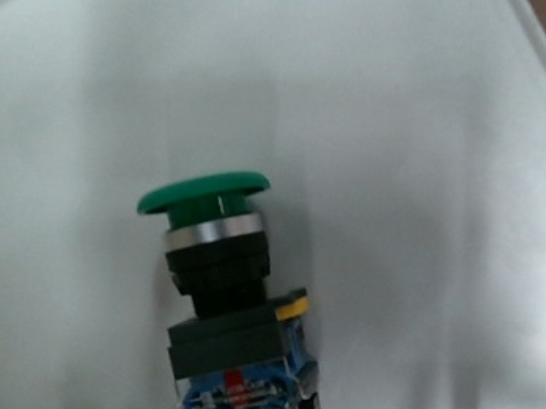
the spot at pixel column 453, row 403 distance to camera = 184 mm
estimated depth of the spot at pixel column 535, row 117 = 186 mm
green-capped button pixel = column 224, row 327
